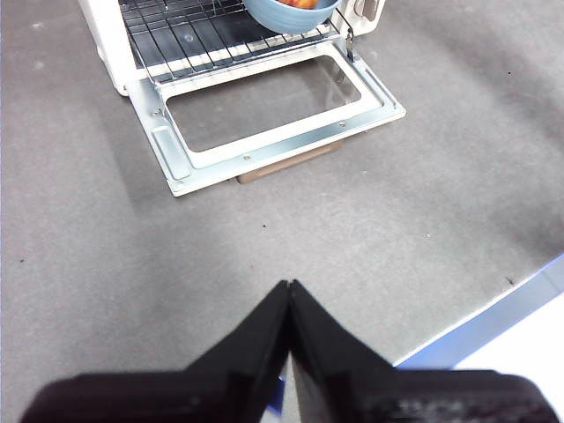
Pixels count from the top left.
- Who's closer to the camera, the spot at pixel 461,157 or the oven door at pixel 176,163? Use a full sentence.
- Measured from the camera, the closer of the spot at pixel 461,157 and the oven door at pixel 176,163 is the oven door at pixel 176,163.
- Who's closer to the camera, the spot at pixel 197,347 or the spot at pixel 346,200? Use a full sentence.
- Measured from the camera, the closer of the spot at pixel 197,347 and the spot at pixel 346,200 is the spot at pixel 197,347.
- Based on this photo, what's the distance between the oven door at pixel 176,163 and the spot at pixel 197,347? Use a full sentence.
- The direct distance between the oven door at pixel 176,163 and the spot at pixel 197,347 works out to 7.1 in.
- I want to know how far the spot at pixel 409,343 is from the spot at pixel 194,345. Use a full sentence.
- From the spot at pixel 409,343 to the spot at pixel 194,345 it is 8.1 in.
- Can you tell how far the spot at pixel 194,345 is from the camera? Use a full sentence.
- The depth of the spot at pixel 194,345 is 14.4 in.
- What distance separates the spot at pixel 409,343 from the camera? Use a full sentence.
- The z-distance from the camera to the spot at pixel 409,343 is 15.4 in.
